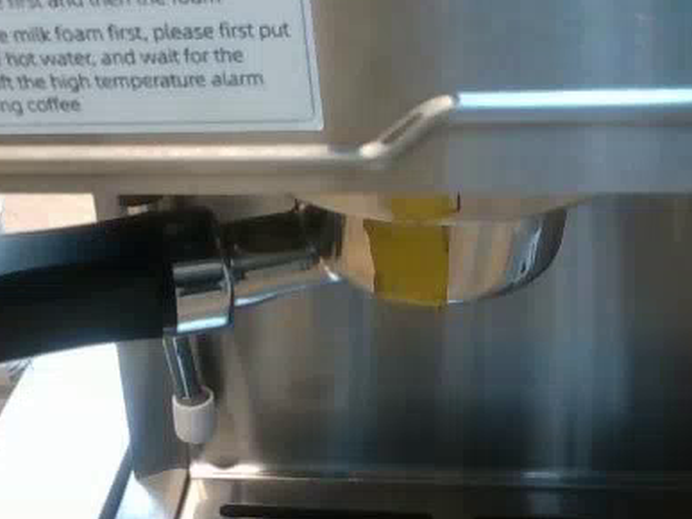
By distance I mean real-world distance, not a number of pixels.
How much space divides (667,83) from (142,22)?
0.235ft

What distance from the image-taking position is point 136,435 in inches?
13.87

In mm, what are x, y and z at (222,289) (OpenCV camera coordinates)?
(-25, 6, 224)

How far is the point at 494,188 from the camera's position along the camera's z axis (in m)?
0.160

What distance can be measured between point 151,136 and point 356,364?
17.6 centimetres

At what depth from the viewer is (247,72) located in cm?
15.4

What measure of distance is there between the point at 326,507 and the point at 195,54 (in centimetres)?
21.3

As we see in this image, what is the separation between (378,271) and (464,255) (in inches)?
0.71

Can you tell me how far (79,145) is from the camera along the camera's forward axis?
16.3 centimetres

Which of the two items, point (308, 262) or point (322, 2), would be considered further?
point (308, 262)

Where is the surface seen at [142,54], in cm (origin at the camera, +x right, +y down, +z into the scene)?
(-2.8, -2.8, 15.4)

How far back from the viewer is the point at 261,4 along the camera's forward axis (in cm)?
14.8

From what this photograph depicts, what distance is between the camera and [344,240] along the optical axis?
0.715 ft

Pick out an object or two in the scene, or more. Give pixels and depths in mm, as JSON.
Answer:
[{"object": "holder", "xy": [447, 255], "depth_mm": 207}, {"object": "instruction label", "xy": [63, 49], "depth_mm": 154}, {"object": "handle", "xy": [11, 306], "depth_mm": 210}, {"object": "espresso machine", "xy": [582, 102], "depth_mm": 152}, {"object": "steam wand", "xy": [188, 389], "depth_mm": 327}]

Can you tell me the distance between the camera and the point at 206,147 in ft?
0.528

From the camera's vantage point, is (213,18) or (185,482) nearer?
(213,18)

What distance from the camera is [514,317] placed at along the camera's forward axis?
31.2 centimetres

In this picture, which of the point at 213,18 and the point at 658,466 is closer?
the point at 213,18
